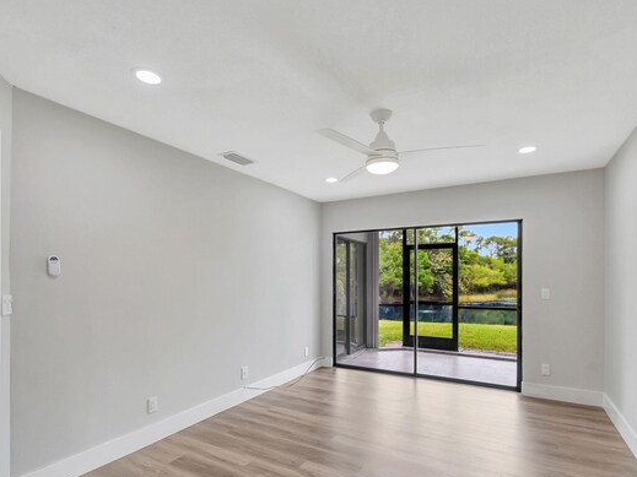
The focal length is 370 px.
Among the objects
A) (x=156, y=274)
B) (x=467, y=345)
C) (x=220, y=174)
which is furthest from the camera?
(x=467, y=345)

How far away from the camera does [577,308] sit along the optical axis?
411 cm

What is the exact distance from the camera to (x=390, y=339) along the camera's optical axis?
6.07 metres

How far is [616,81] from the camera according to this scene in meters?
2.21

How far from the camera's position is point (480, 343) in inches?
220

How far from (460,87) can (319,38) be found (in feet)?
3.25

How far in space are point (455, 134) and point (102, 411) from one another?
3493mm

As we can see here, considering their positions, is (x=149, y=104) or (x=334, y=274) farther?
(x=334, y=274)

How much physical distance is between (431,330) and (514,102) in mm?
4130

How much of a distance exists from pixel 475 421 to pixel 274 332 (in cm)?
246

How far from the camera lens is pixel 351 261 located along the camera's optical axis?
6.12 m

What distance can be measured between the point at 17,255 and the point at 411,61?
262cm

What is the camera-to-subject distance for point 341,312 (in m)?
5.91

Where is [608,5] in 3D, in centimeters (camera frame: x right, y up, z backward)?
(121, 97, -156)

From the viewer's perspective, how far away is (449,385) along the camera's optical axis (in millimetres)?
4706

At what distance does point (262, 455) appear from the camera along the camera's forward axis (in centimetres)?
289

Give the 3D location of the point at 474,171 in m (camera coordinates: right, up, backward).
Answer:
(1.74, 0.75, -4.15)

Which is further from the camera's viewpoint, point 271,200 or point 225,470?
point 271,200

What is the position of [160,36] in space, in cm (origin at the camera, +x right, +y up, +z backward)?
(-76, 98, -181)

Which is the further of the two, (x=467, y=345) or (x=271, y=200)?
(x=467, y=345)

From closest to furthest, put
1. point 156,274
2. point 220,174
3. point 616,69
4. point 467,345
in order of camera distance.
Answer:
point 616,69 → point 156,274 → point 220,174 → point 467,345

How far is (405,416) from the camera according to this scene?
3670mm

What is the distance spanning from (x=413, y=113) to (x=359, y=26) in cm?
106
